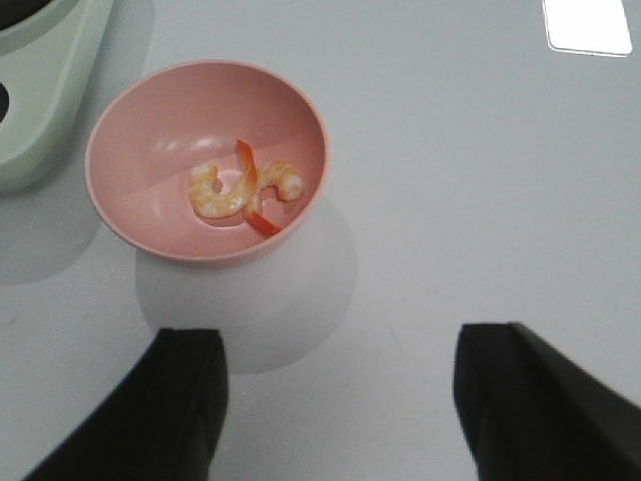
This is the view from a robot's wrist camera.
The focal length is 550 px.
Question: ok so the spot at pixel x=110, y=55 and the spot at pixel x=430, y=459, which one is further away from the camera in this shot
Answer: spot at pixel x=110, y=55

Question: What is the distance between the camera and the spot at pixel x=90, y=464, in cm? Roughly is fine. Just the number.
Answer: 8

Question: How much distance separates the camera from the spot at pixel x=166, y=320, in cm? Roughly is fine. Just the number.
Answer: 33

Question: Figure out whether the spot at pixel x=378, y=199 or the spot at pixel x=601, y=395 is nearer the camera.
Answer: spot at pixel x=601, y=395

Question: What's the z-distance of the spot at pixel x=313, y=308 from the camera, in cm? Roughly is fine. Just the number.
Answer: 34

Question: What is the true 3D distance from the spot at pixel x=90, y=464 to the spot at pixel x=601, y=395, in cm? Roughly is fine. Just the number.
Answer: 8

